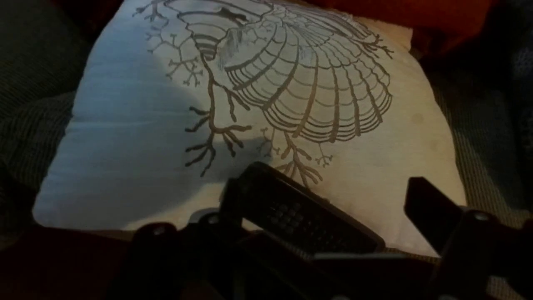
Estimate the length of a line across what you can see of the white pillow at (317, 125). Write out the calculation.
Physical span ≈ 38.1 cm
Endpoints: (73, 107), (452, 135)
Span in the image = √((452 − 73)² + (135 − 107)²) = 380 px
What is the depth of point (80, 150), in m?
0.260
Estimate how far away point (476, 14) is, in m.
0.451
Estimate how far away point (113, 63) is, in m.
0.281
